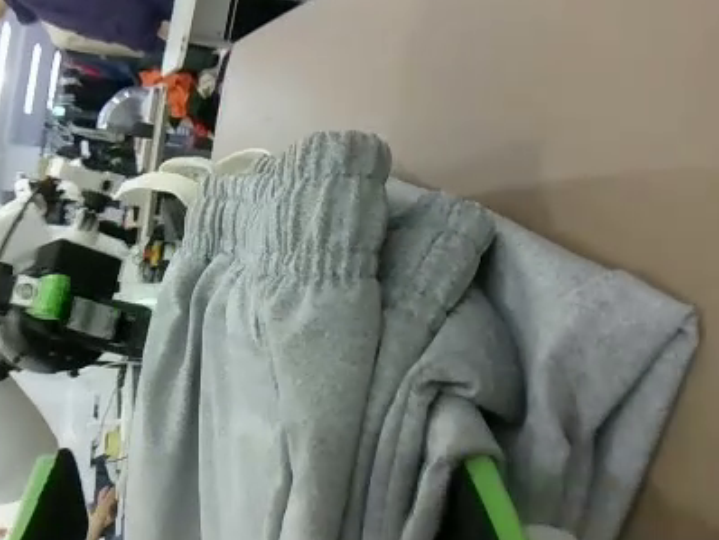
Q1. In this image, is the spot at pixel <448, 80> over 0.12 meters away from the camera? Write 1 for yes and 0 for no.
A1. 1

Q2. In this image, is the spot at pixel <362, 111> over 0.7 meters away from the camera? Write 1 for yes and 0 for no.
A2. 0

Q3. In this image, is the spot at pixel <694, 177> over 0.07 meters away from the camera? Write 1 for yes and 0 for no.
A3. 1

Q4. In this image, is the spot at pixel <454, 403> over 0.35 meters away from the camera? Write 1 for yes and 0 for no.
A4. 0

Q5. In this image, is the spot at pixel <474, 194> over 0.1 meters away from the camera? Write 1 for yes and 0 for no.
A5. 1

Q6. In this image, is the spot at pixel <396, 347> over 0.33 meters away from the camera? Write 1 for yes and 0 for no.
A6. 0

